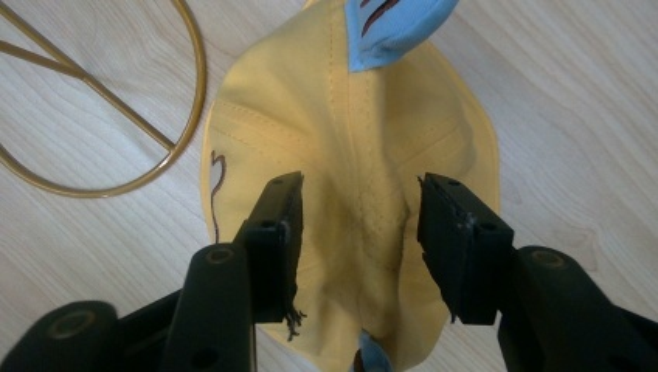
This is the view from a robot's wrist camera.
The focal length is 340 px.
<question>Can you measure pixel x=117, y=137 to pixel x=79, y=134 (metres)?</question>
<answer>0.026 m.</answer>
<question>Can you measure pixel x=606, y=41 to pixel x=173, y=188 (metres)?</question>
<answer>0.294 m.</answer>
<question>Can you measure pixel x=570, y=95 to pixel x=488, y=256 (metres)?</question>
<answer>0.200 m.</answer>
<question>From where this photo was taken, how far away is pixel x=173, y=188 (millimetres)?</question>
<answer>225 mm.</answer>
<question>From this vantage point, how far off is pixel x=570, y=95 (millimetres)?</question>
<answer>214 mm.</answer>
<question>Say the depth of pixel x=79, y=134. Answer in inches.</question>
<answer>8.8 in.</answer>
